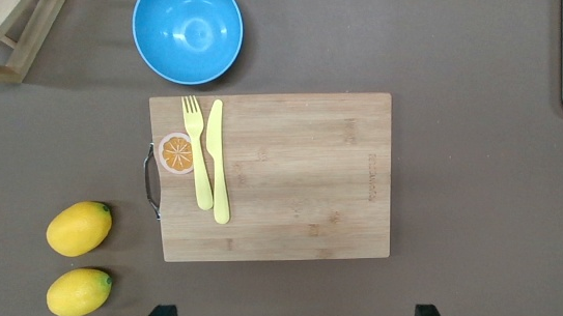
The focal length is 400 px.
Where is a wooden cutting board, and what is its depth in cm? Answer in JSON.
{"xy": [309, 154], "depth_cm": 55.6}
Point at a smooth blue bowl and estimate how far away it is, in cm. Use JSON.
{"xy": [187, 17], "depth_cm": 52.0}
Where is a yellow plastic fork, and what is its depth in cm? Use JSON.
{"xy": [193, 120], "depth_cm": 54.0}
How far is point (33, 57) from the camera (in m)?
0.536
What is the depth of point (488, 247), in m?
0.598
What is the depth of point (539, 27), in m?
0.546
